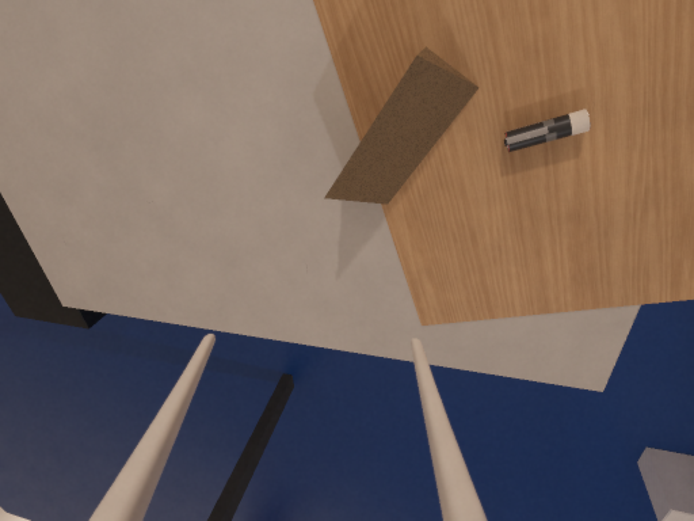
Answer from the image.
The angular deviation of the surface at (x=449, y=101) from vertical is 41 deg.
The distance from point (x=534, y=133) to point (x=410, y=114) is 85mm.
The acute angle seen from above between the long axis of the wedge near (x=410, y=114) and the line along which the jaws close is 60 deg.
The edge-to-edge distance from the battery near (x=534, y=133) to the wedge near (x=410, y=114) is 33mm.
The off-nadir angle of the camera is 36 deg.
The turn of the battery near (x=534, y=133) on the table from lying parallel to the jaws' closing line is 23 deg.
